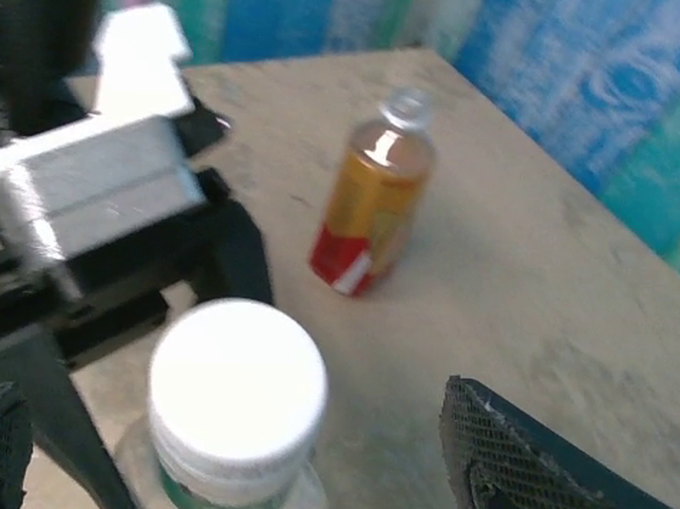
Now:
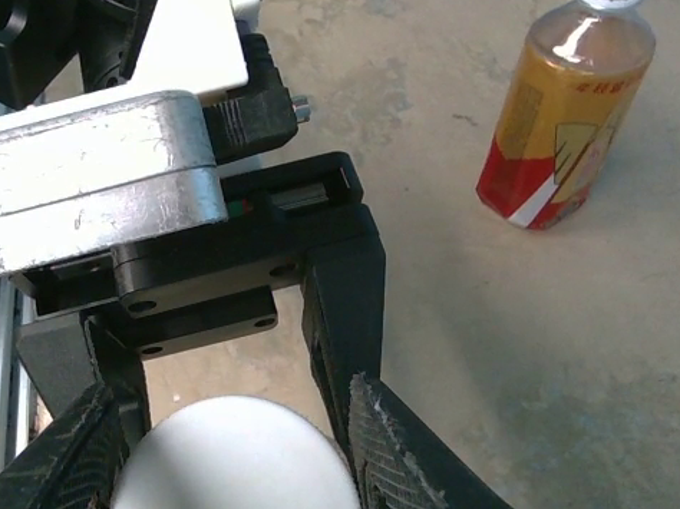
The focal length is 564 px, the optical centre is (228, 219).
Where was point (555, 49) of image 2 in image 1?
[368, 152]
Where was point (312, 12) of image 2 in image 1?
hidden
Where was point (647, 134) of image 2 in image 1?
[434, 222]
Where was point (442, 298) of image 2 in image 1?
hidden
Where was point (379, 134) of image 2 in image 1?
hidden
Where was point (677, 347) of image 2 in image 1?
hidden
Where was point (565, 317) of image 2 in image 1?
[376, 369]
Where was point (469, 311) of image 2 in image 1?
hidden
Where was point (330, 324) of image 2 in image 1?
moved
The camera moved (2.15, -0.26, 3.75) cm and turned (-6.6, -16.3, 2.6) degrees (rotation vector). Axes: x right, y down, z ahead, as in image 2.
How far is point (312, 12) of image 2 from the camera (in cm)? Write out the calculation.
In image 1: hidden, so can't triangulate
Estimated depth ≈ 60.3 cm
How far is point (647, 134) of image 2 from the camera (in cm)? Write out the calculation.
In image 1: (434, 222)
Lens distortion: small
Corrected for the turn = (434, 222) rotated by (6.6, 16.3, -2.6) degrees = (644, 136)
Disparity in x = 644 − 647 = -3 px, too small to triangulate
Estimated depth ≈ 44.4 cm
